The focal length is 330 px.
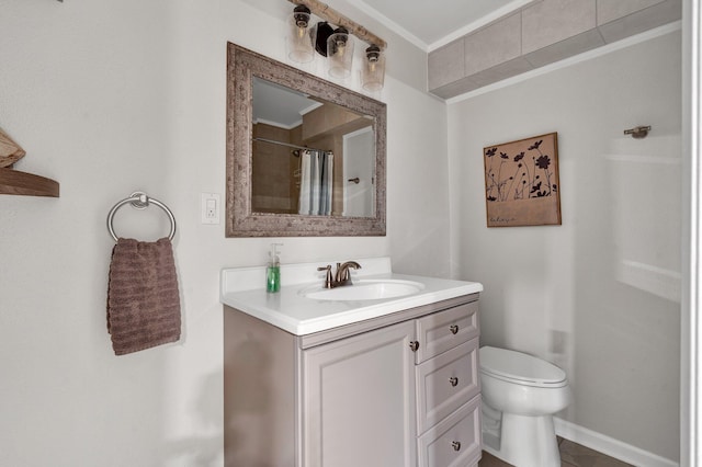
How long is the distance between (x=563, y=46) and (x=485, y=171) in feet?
2.56

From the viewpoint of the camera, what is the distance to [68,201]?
0.99m

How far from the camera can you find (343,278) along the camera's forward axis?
1585mm

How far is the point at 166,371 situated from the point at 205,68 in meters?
1.13

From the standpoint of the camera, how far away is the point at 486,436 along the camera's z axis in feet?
6.04

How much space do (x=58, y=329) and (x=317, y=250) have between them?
98 cm

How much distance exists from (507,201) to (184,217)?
1.85 metres

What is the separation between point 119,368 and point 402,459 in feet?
3.27

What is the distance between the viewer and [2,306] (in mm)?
895

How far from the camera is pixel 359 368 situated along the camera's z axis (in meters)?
1.03

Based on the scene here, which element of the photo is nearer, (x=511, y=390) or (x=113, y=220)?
(x=113, y=220)

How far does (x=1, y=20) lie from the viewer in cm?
91

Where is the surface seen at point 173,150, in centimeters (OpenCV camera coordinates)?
(-64, -30, 120)

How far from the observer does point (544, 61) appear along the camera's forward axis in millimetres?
1919

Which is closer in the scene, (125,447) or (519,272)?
(125,447)

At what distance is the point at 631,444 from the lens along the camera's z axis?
168cm

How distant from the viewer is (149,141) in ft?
3.76

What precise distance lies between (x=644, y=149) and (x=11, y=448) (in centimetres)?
270

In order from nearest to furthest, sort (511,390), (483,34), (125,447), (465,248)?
(125,447)
(511,390)
(483,34)
(465,248)

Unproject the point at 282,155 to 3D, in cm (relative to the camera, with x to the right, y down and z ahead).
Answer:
(-31, -35, 148)

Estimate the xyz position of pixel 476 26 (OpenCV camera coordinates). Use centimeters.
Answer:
(77, -127, 203)

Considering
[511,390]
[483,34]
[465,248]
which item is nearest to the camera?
[511,390]

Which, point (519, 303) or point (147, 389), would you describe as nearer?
point (147, 389)
